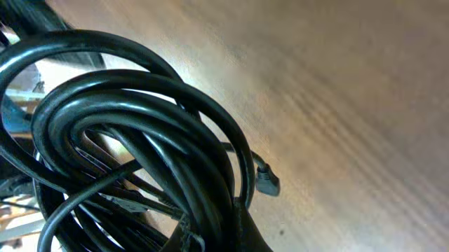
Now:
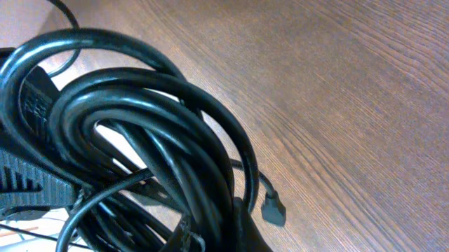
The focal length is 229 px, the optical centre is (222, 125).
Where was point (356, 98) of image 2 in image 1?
[380, 38]
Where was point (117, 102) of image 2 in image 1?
moved
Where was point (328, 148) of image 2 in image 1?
[346, 100]
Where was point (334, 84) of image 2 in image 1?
[352, 25]
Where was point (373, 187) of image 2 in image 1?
[399, 140]
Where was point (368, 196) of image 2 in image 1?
[393, 150]
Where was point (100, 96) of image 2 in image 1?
moved
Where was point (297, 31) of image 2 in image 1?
out of view
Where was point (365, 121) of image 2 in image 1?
[390, 65]
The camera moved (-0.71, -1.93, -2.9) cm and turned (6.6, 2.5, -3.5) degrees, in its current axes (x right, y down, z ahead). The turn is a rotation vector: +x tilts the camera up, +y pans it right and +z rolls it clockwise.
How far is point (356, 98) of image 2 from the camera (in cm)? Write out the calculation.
Same point in image 1: (380, 38)
Lens distortion: small
Corrected for the turn = (380, 38) rotated by (-6.6, -2.5, 3.5) degrees = (365, 78)
Shift in y = 78 − 98 = -20 px
Pixels from centre = 78 − 125 = -47 px
Depth = (focal length × move down − pixels from centre × move ahead) ÷ shift = (229 × (-1.93) − (-47) × (-2.9)) ÷ (-20) = (-441.97 − 136.3) ÷ (-20) = -578.27 ÷ (-20) = 28.9 cm
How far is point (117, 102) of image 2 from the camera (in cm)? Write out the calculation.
Same point in image 1: it moved, so can't triangulate
Depth ≈ 7.4 cm
